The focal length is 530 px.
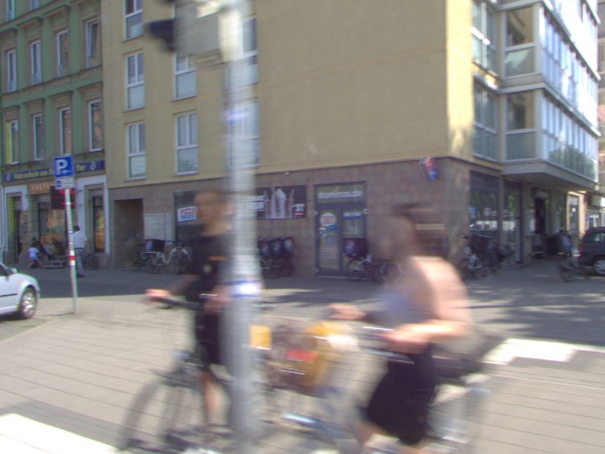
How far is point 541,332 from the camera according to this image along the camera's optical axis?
286 inches

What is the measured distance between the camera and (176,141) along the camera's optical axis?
20809 millimetres

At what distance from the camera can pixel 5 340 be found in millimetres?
8425

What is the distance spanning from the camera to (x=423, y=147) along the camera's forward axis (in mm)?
14100

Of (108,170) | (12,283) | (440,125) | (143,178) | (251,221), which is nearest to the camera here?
(251,221)

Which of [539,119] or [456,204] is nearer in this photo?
[456,204]

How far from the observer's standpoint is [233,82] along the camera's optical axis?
2824mm

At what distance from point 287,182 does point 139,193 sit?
25.3ft

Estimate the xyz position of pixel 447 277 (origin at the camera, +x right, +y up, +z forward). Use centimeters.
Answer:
(61, -20, 216)

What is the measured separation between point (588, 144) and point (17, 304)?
902 inches

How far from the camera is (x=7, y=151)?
95.8 ft

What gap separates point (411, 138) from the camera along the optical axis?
14342mm

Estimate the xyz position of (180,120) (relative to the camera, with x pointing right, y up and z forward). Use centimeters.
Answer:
(-452, 387, 2073)

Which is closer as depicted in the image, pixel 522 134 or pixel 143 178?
pixel 522 134

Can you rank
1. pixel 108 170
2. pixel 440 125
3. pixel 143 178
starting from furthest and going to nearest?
1. pixel 108 170
2. pixel 143 178
3. pixel 440 125

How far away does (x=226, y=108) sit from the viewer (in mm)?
2835

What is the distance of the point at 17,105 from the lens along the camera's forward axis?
2814 cm

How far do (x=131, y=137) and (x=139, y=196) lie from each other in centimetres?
245

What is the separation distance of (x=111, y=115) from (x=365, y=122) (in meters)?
12.5

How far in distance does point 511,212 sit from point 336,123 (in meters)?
7.63

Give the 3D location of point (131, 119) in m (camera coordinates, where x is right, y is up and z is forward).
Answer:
(-6.75, 4.15, 22.27)

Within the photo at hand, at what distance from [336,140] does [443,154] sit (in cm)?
354

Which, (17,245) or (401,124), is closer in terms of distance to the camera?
(401,124)
